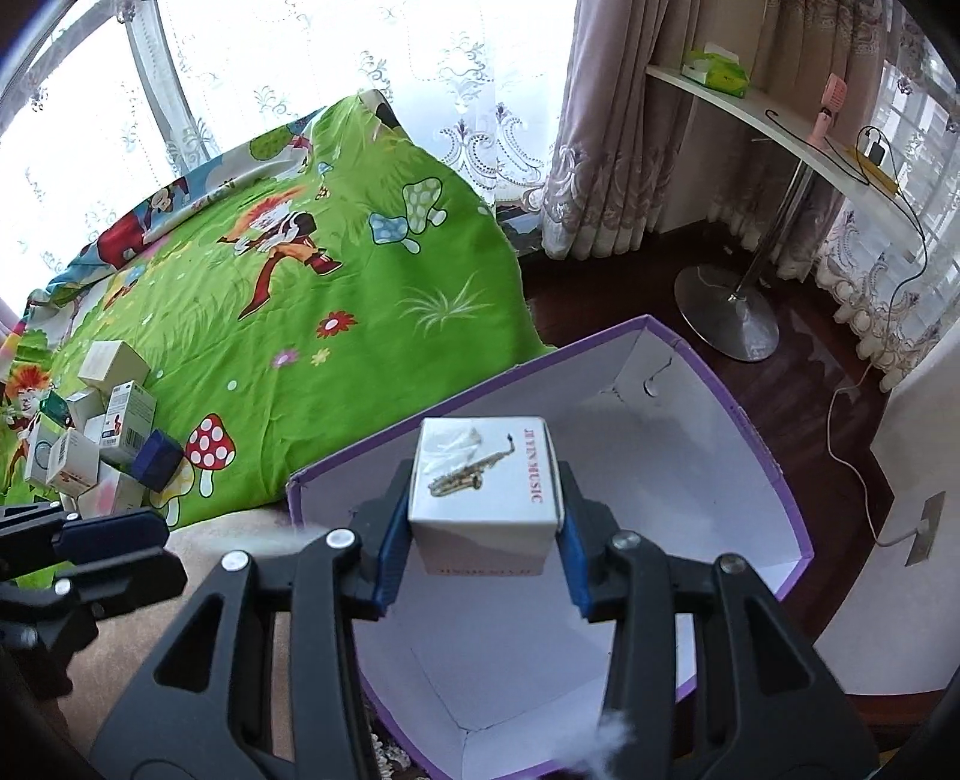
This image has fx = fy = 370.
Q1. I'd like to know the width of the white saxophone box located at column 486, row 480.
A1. Somewhere near 0.043 metres.

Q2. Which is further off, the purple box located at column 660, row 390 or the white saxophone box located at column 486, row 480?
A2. I'd go with the purple box.

